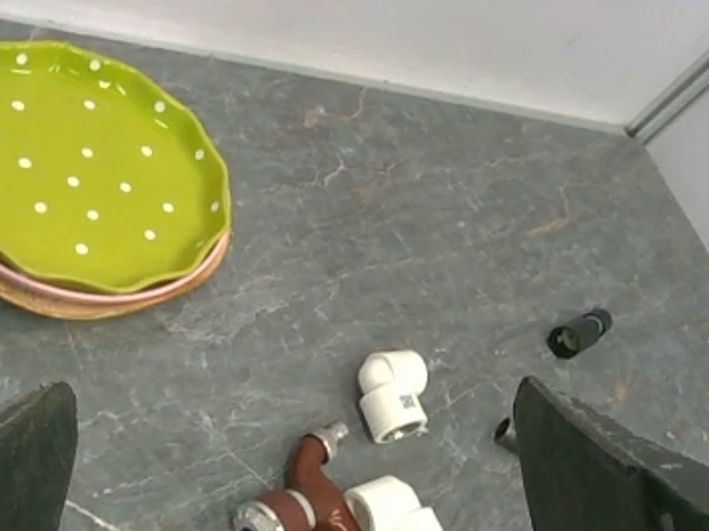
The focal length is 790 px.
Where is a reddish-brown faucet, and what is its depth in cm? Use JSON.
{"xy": [276, 524], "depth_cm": 41.7}
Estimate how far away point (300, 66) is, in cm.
71.8
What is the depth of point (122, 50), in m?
0.619
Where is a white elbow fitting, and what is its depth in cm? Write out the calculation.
Position in the image: (392, 376)
Opposite edges: (392, 352), (392, 440)
Size in the image = 440 - 352 = 88 px
True size ≈ 5.8 cm
Distance = focal length · true size / size in the image = 790 · 5.8 / 88 = 52.1 cm
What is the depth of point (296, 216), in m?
0.607
